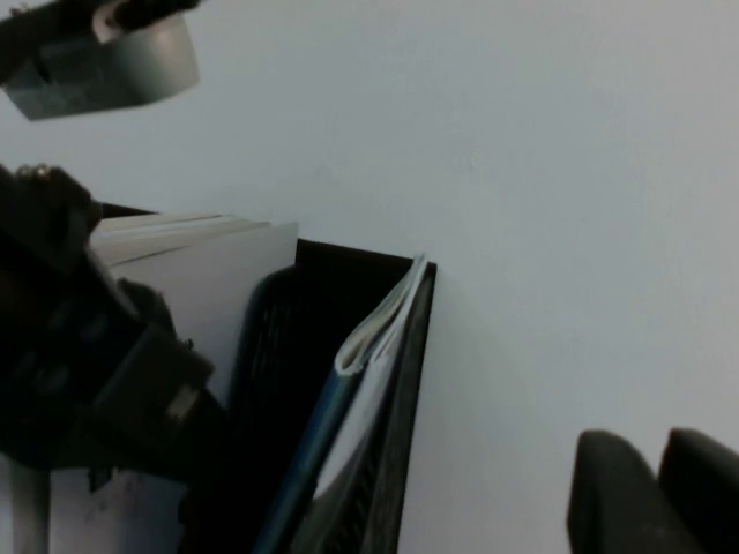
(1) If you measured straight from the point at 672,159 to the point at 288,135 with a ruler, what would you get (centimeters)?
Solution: 19.2
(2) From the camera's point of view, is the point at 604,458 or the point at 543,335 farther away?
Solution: point at 543,335
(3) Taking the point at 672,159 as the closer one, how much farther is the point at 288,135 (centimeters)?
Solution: 5.3
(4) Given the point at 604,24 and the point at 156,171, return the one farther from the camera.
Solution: point at 156,171
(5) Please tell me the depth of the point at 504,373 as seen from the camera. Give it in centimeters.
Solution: 34.5
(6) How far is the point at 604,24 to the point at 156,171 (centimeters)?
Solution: 24.8
